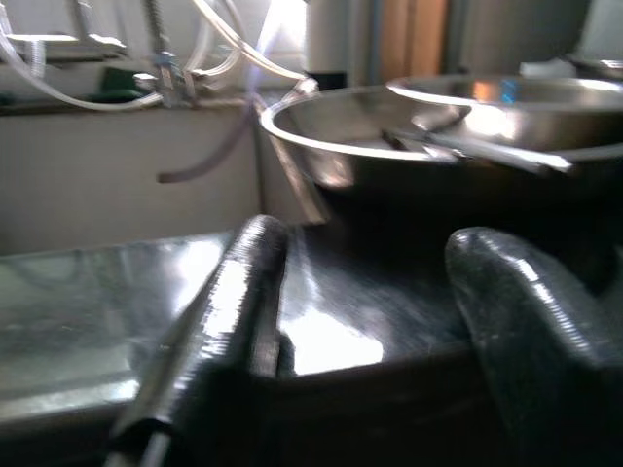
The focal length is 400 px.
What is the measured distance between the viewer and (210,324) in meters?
0.06

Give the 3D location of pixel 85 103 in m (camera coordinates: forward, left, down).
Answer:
(0.473, 0.276, -0.152)

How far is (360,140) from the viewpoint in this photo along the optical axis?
0.26m

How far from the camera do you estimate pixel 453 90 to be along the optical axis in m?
0.25

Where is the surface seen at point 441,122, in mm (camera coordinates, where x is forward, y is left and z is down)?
(193, -65, -53)

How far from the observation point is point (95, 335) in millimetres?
100

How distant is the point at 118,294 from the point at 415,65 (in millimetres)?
341

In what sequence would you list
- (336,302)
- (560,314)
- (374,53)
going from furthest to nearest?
(374,53) → (336,302) → (560,314)

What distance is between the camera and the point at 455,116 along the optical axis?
0.19 m

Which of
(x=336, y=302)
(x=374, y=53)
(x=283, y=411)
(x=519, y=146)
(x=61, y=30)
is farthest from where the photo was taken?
(x=61, y=30)

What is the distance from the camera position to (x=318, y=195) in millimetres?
186

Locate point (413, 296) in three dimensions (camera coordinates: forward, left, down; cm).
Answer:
(11.1, -2.9, 1.9)

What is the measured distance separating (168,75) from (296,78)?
167 millimetres

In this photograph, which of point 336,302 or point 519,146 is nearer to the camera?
point 336,302

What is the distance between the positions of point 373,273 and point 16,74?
0.57 m

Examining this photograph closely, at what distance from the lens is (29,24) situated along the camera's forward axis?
477mm

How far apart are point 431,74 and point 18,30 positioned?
0.49 m

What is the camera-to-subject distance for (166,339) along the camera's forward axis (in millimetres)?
61

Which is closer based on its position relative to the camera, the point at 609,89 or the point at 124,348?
the point at 124,348

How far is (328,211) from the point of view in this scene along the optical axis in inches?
6.65

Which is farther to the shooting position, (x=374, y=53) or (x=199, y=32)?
(x=199, y=32)

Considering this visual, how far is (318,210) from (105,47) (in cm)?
46.4

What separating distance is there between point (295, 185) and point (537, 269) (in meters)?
0.15
